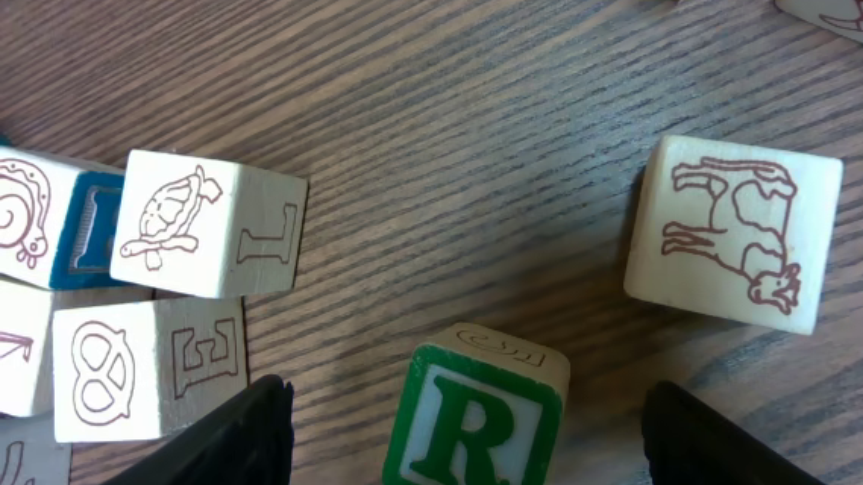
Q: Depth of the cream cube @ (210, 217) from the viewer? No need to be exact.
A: about 11 cm
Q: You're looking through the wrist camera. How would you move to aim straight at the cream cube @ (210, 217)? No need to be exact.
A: left: 6 cm and up: 3 cm
